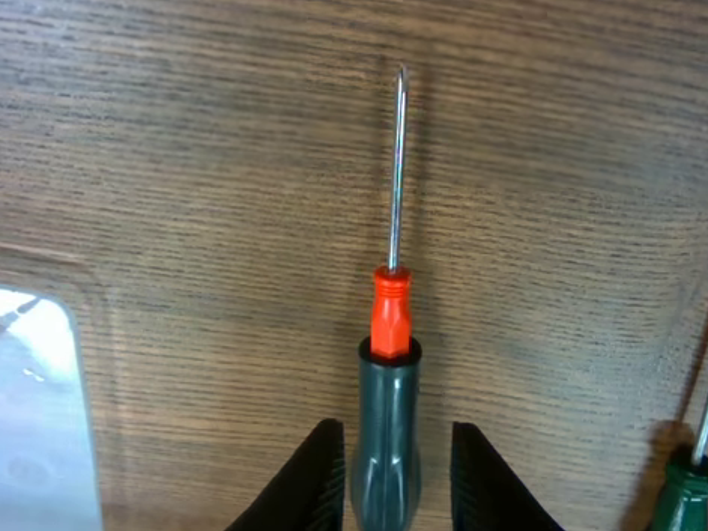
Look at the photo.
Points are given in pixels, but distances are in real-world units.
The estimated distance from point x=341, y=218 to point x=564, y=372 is 8 cm.
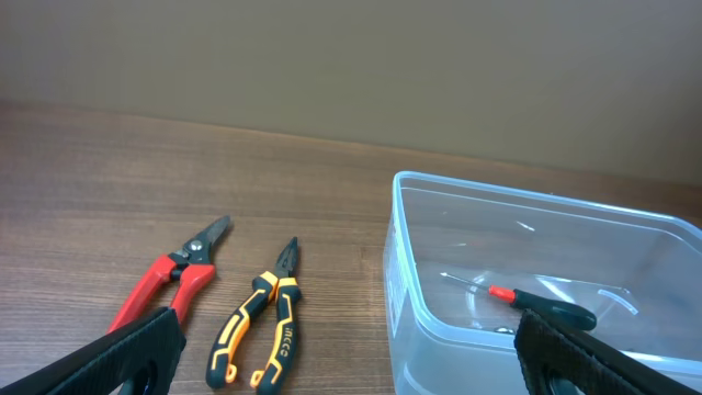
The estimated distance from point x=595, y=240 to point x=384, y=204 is 24 cm.
